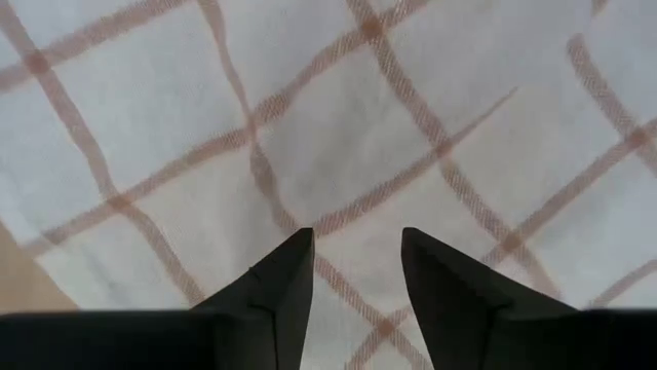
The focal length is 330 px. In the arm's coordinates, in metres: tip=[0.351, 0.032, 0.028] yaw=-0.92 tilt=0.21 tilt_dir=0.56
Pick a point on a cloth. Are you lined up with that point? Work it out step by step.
Cloth: pixel (339, 135)
Where the gripper would land: (353, 222)
Offset right in the picture ~ -0.007 m
Offset up in the picture ~ 0.038 m
Picture right, in the arm's axes = (cos(yaw), sin(yaw)) = (cos(-0.92), sin(-0.92)) = (0.606, -0.796)
Picture up, in the arm's axes = (-sin(yaw), cos(yaw)) = (0.796, 0.606)
Move = offset right * picture right + offset up * picture up = -0.007 * (0.606, -0.796) + 0.038 * (0.796, 0.606) = (0.026, 0.029) m
Target = tip + move = (0.351, 0.032) + (0.026, 0.029) = (0.377, 0.061) m
Distance to move = sqrt(0.026**2 + 0.029**2) = 0.039 m
Lined up (within 0.02 m)? 0.039 >= 0.02, so no
